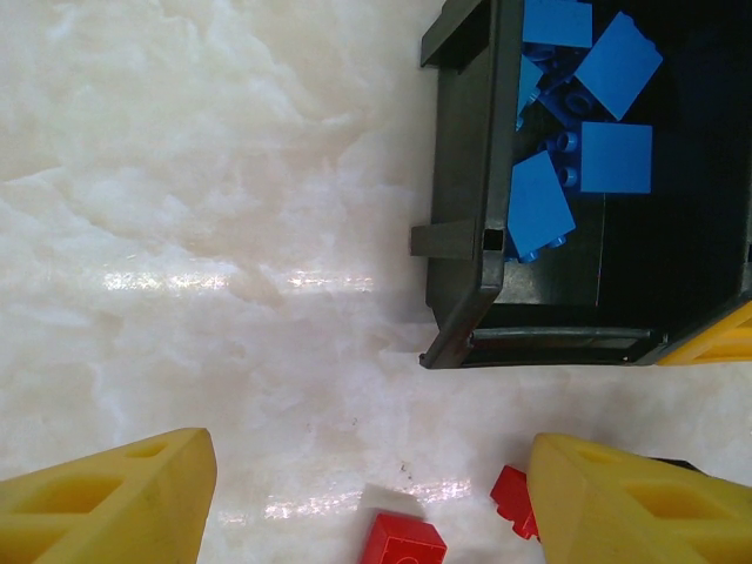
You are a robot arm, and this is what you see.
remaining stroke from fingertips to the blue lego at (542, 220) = 0.129 m.
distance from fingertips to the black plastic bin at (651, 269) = 0.189 m.
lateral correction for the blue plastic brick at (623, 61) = Right.
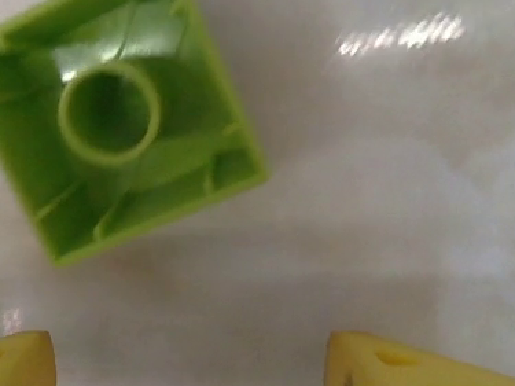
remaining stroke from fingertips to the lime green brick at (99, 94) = 0.012 m.
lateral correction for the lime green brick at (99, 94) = Left.
